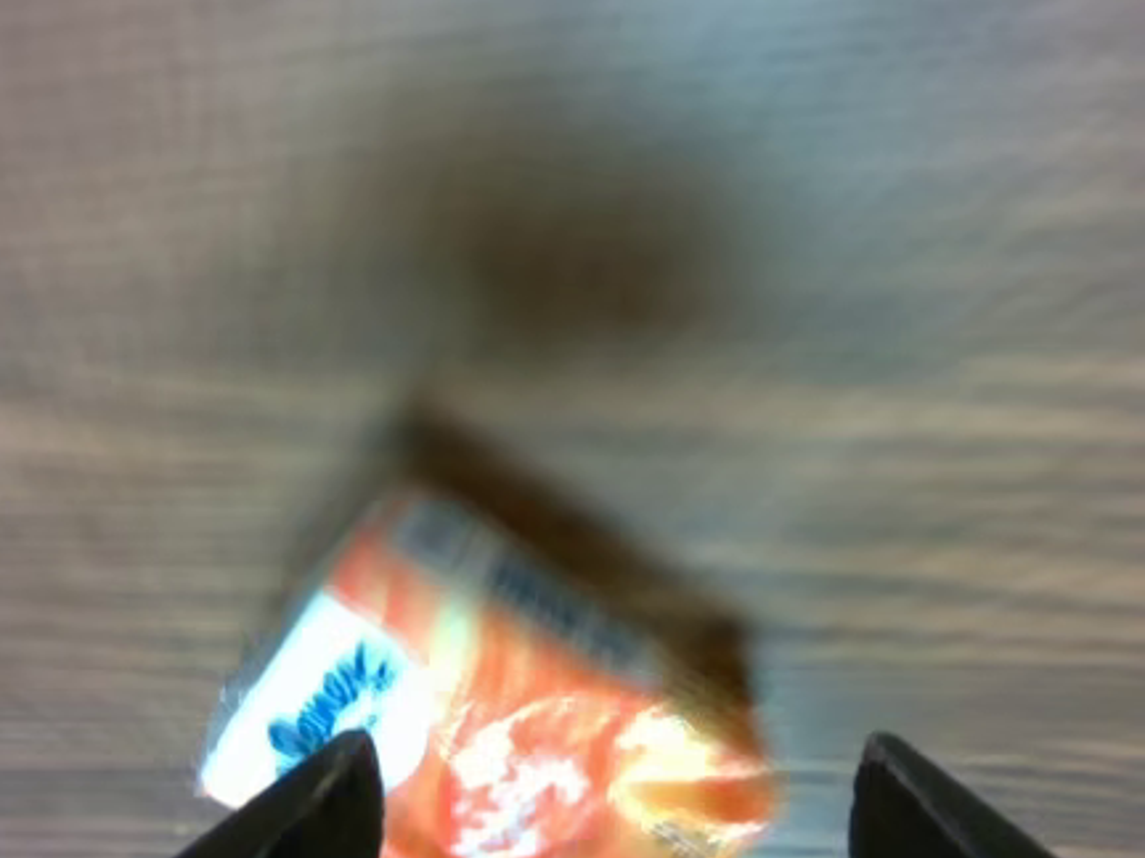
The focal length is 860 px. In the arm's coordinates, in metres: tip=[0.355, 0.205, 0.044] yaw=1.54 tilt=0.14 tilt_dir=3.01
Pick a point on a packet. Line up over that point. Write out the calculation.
Packet: at (576, 774)
Going straight down, the gripper lands at: (609, 645)
Offset right in the image ≈ -0.005 m
Offset up in the image ≈ -0.017 m
Image right, in the arm's axes = (cos(yaw), sin(yaw)) = (cos(1.54), sin(1.54)) = (0.031, 1.000)
Image up, in the arm's axes = (-sin(yaw), cos(yaw)) = (-1.000, 0.031)
Move = offset right * image right + offset up * image up = -0.005 * (0.031, 1.000) + (-0.017) * (-1.000, 0.031) = (0.017, -0.006) m
Target = tip + move = (0.355, 0.205) + (0.017, -0.006) = (0.372, 0.199) m
Length of the move = sqrt(0.017^2 + (-0.006)^2) = 0.018 m
Lined up to begin with (within 0.02 m)? 0.018 < 0.02, so yes
